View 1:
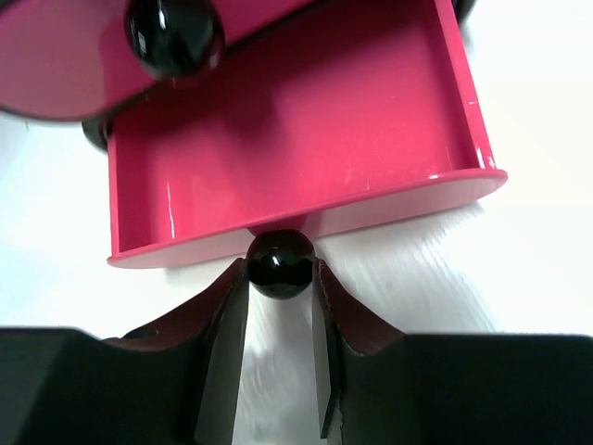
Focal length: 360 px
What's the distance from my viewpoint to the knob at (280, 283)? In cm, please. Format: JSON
{"value_cm": 14.2}
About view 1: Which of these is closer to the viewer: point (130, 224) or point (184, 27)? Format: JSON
{"value": "point (184, 27)"}
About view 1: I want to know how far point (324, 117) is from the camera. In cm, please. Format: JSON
{"value_cm": 17.8}
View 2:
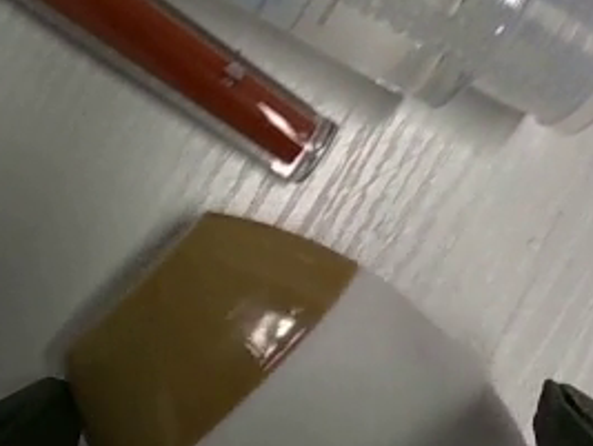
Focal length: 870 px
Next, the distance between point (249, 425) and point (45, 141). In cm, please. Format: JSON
{"value_cm": 6.0}
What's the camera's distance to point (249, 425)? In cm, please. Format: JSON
{"value_cm": 13.8}
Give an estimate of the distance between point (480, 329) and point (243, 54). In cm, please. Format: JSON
{"value_cm": 6.9}
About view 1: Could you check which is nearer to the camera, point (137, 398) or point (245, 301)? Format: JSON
{"value": "point (137, 398)"}
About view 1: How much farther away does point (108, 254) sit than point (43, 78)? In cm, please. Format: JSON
{"value_cm": 10.0}
